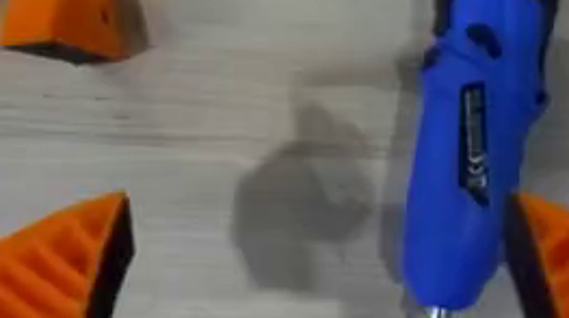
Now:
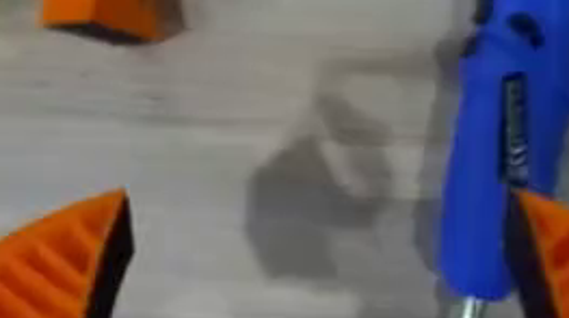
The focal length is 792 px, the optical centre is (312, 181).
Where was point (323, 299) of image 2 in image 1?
[294, 313]
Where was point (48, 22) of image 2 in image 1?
[10, 43]
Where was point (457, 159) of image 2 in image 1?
[422, 168]
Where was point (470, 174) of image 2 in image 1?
[435, 183]
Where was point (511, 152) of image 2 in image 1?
[471, 161]
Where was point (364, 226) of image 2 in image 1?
[337, 238]
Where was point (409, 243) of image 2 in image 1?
[379, 254]
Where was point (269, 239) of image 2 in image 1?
[238, 254]
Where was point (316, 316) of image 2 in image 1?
out of view
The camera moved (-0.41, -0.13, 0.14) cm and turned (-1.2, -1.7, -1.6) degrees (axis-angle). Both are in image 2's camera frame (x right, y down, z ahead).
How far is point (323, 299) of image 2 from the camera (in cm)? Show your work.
Same point in image 1: (294, 313)
Lens distortion: small
Without the rotation = (294, 313) rotated by (1.2, 1.7, 1.6) degrees = (314, 296)
Disparity in x = 314 - 323 = -9 px, too small to triangulate
Estimated depth ~ 37.7 cm
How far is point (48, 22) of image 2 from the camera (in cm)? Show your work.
Same point in image 1: (10, 43)
Lens distortion: small
Without the rotation = (10, 43) rotated by (1.2, 1.7, 1.6) degrees = (40, 19)
Disparity in x = 40 - 48 = -8 px, too small to triangulate
Estimated depth ~ 28.9 cm
